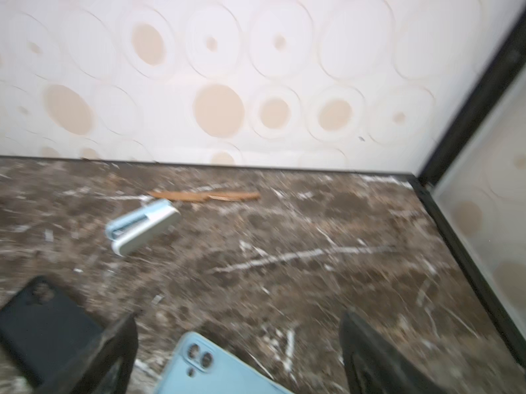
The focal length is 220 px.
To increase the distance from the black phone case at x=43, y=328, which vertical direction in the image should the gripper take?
up
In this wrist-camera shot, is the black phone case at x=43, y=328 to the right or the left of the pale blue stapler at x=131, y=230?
left
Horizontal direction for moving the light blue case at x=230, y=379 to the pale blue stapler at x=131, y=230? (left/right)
left
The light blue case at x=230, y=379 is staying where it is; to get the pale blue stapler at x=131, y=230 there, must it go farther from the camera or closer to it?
closer
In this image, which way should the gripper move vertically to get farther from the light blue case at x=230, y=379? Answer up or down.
up
